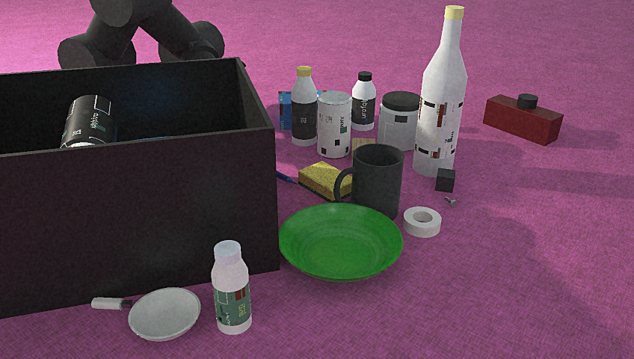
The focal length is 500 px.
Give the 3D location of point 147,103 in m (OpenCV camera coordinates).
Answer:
(-0.283, -0.127, 0.839)

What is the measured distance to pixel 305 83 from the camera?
0.992 metres

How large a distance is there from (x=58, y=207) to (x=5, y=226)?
0.061 m

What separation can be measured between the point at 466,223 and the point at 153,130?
1.799 ft

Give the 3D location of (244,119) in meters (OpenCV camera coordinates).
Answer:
(-0.119, -0.099, 0.827)

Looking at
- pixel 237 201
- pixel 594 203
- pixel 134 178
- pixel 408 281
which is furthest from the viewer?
pixel 594 203

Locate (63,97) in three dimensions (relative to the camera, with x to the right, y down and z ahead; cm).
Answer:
(-40.3, -13.0, 79.8)

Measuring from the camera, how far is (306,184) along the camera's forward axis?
0.898m

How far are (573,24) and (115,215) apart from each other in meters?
2.021

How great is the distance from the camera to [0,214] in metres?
0.561

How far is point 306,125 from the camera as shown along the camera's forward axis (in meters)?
1.028

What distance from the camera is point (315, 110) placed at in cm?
102.4

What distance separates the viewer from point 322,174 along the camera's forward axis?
89.1 cm

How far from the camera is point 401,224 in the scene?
31.90 inches

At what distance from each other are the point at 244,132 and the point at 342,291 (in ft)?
0.827

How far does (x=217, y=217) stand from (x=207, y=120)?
11.55 inches

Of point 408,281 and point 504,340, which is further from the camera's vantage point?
point 408,281

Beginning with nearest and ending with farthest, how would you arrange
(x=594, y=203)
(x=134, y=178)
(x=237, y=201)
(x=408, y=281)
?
(x=134, y=178) → (x=237, y=201) → (x=408, y=281) → (x=594, y=203)

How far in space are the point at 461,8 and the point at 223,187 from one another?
1.615ft

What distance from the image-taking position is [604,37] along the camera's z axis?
1.851 m

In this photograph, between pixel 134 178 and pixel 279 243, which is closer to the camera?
pixel 134 178

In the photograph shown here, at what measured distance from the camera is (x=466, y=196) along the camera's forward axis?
88.7cm
